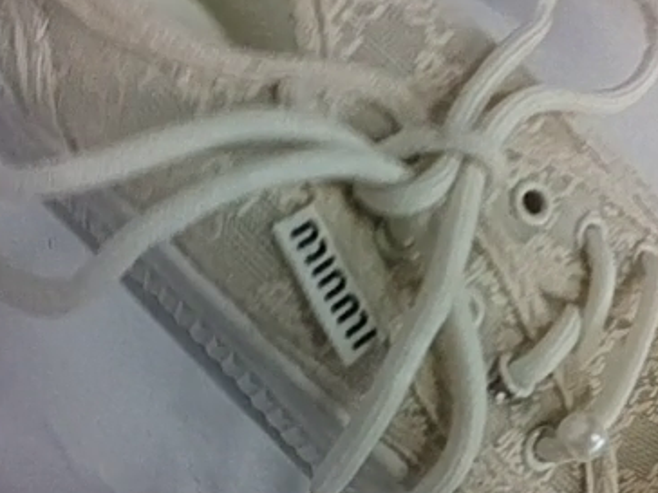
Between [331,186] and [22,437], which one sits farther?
[22,437]

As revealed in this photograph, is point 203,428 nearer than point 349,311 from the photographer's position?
No

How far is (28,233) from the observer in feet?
0.460

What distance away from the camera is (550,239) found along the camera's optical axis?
0.109 metres

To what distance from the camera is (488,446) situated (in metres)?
0.101

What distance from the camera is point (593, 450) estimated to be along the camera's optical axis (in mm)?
96

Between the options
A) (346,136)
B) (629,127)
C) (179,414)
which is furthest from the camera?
(629,127)

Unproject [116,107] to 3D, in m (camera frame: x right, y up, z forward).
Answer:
(-0.033, 0.022, 0.092)

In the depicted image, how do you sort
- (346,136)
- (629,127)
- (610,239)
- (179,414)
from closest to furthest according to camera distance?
(346,136) < (610,239) < (179,414) < (629,127)

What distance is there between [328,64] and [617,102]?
6.6 centimetres

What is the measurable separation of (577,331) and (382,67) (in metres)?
0.058

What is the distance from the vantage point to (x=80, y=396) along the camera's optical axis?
0.440 ft

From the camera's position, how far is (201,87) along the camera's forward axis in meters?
0.088

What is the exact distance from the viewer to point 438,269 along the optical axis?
92mm

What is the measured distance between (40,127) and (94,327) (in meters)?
0.054

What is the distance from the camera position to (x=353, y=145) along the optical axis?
91mm

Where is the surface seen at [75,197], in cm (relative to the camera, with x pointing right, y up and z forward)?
(-5.3, 1.1, 12.2)

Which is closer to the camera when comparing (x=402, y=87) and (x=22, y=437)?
(x=402, y=87)

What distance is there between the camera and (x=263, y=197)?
9.2cm

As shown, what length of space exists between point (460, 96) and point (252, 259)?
0.147 ft

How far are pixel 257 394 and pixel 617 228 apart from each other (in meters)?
0.084

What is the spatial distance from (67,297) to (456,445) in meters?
0.096

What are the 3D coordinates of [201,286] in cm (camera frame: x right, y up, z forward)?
(-2.2, -0.7, 10.3)
